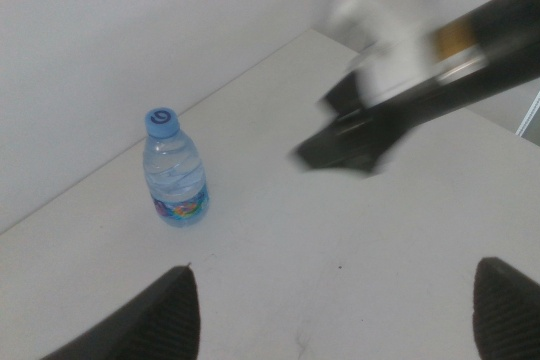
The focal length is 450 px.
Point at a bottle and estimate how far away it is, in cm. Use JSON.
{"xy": [176, 170], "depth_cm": 48.9}
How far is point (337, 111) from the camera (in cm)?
34.5
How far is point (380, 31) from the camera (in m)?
0.290
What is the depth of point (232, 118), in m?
0.719
